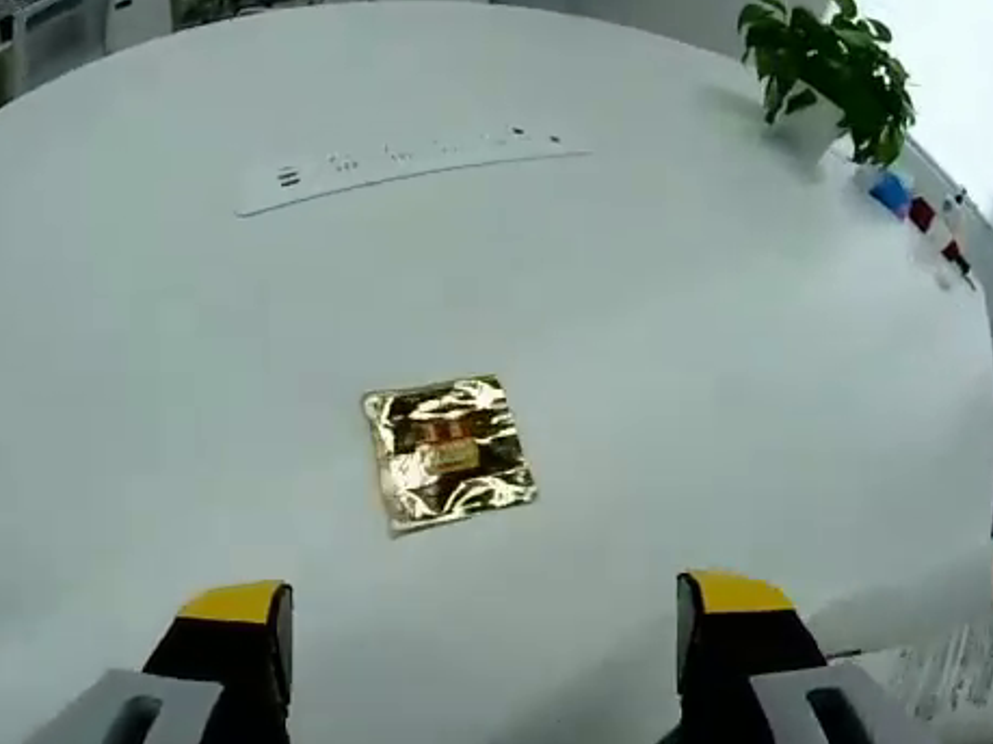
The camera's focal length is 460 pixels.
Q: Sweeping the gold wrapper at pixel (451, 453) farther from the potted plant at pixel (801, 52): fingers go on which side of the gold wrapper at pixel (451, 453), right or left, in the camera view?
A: right
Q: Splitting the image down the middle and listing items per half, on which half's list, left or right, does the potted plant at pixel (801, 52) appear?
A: right
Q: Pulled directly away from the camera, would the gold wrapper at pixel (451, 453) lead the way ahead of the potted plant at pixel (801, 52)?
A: no
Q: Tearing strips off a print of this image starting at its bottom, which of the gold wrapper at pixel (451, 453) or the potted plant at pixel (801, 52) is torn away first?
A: the gold wrapper
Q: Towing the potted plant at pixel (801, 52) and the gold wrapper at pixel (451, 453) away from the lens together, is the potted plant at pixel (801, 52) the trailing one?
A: no
